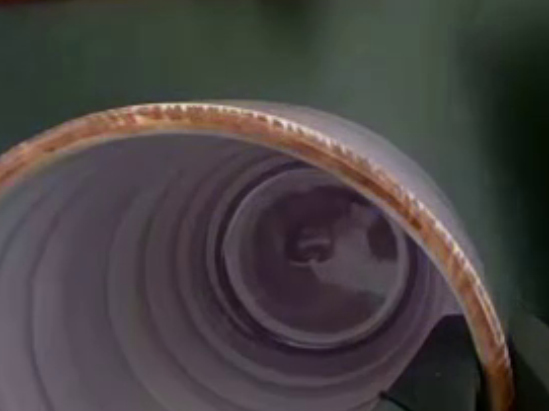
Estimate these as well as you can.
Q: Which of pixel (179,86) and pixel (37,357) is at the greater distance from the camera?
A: pixel (179,86)
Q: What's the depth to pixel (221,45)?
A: 46.2 cm
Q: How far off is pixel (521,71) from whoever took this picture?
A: 43.0 cm
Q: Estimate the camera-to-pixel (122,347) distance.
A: 14.7 cm
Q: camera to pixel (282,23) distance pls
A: 46.1 cm
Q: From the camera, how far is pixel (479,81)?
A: 43.1 cm
